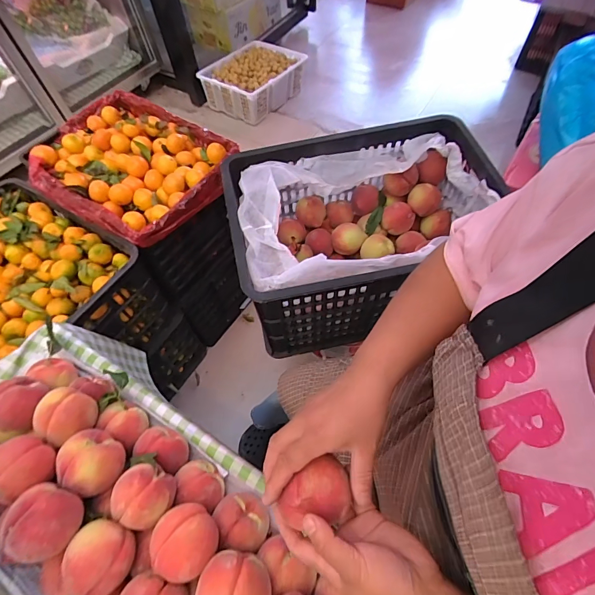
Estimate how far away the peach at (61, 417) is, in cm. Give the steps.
Edges: (82, 392), (48, 442)
True size ≈ 7.8 cm
Size in pixels = √((82 − 48)² + (442 − 392)²) = 60 px
Focal length ≈ 370 px
Depth = focal length × true size / size in pixels = 370 × 7.8 / 60 = 48.1 cm
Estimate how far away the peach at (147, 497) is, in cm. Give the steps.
Edges: (142, 463), (142, 530)
True size ≈ 7.8 cm
Size in pixels = 530 − 463 = 67 px
Depth = focal length × true size / size in pixels = 370 × 7.8 / 67 = 43.1 cm
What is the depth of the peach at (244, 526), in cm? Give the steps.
Edges: (243, 491), (243, 551)
True size ≈ 7.2 cm
Size in pixels = 551 − 491 = 60 px
Depth = focal length × true size / size in pixels = 370 × 7.2 / 60 = 44.4 cm
